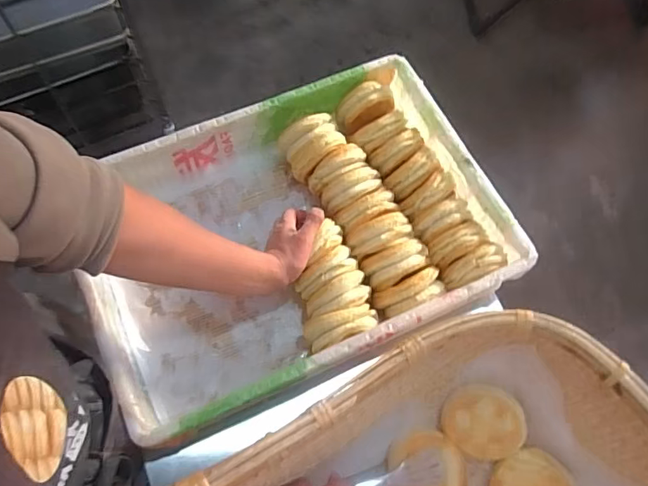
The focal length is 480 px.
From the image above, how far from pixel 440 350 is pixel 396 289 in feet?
0.338

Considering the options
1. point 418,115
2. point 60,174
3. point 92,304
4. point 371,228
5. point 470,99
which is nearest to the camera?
point 60,174

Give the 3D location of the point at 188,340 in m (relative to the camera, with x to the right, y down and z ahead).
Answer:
(-0.208, 0.150, 0.720)

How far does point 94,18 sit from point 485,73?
1608 mm

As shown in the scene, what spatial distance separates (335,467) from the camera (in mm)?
643

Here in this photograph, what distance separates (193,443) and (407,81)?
67.5 cm

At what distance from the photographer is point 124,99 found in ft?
5.716

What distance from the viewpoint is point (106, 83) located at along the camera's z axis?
1561mm

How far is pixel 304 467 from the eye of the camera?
0.613 m

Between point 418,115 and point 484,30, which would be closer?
point 418,115

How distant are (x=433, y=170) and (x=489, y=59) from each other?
1680 mm

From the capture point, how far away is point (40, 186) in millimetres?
371

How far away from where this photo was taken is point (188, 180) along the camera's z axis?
2.686 ft

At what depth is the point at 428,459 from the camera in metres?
0.636

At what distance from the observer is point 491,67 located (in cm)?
219.7

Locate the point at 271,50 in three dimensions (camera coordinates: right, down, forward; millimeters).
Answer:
(-231, -833, 2126)

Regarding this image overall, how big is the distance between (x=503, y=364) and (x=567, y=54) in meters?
1.810

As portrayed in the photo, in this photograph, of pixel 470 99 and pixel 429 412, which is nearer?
pixel 429 412

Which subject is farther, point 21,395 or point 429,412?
point 429,412

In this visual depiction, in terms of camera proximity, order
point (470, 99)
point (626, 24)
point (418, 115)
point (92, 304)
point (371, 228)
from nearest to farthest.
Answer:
point (92, 304) < point (371, 228) < point (418, 115) < point (626, 24) < point (470, 99)

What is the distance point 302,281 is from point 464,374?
0.255m

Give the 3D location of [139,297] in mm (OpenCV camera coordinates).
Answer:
(-290, 85, 736)

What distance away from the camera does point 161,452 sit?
0.697m
